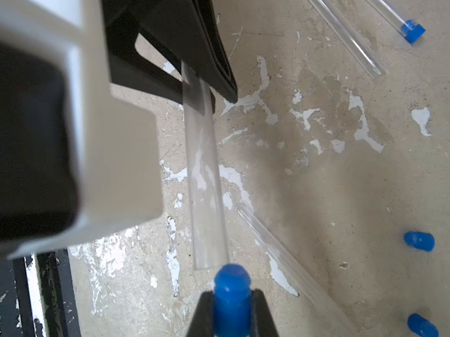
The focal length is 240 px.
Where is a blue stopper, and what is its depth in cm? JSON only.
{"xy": [233, 280], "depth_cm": 8.7}
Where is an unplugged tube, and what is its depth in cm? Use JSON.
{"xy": [307, 287], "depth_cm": 23.1}
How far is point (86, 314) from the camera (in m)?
0.218
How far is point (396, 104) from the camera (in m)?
0.259
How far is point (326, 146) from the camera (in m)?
0.250
